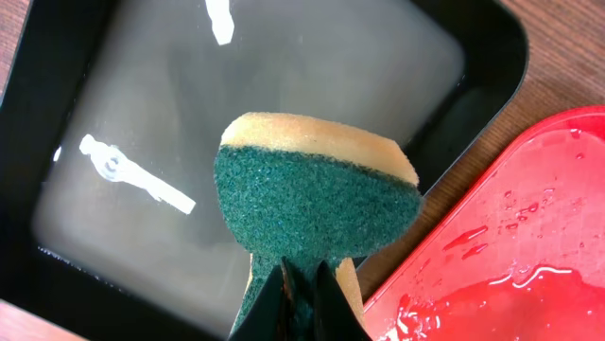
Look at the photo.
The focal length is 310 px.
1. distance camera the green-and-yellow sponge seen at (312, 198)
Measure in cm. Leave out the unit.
8.2
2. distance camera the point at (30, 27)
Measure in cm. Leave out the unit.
12.8
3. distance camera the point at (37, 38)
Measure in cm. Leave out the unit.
13.3
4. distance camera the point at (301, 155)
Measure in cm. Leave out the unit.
8.0
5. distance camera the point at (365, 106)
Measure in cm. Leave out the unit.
17.1
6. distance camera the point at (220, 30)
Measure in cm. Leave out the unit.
16.1
